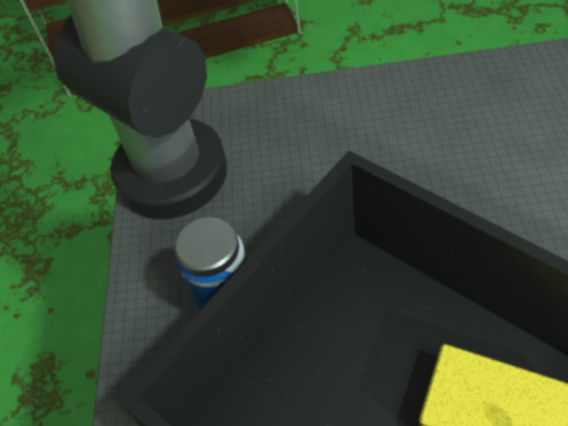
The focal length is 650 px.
If I'm looking through this camera, how far away is the jar located at (208, 256)? Tell me briefly.
56.5 cm from the camera.
Is the sponge located at (497, 410) farther from the camera than the spot at pixel (535, 96), or is it the other way around? Tell me briefly.
The spot at pixel (535, 96) is further away.
What distance is the spot at pixel (410, 208) from the camera at? Tell me briefly.
Maybe 59.1 cm.
Which is nearest the camera out of the spot at pixel (253, 28) and the spot at pixel (489, 341)? Tell me briefly.
The spot at pixel (489, 341) is closest.
Camera-to-spot at pixel (244, 374) range? Tell me briefly.
That's 61.6 cm.
what is distance between the jar located at (208, 256) and the spot at pixel (244, 374)
Tell me briefly.
The distance is about 12.9 cm.
